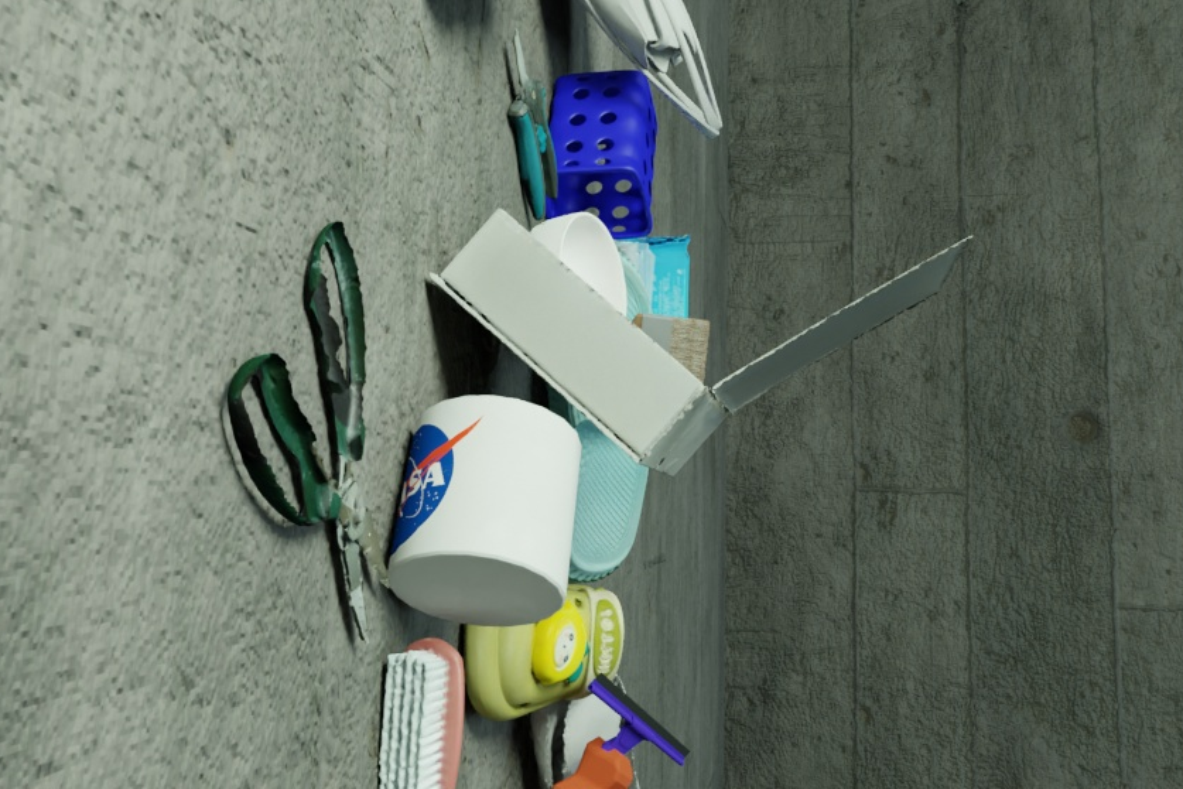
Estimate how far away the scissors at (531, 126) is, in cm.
95.2
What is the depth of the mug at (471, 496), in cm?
69.4
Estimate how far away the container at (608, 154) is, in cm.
105.4
